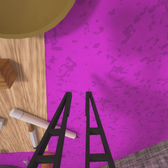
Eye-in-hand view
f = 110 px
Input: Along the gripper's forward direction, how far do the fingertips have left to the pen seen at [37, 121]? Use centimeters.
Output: 3.3
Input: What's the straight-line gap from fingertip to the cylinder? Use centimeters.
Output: 29.3
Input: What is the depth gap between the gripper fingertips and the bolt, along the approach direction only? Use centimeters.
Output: 3.1
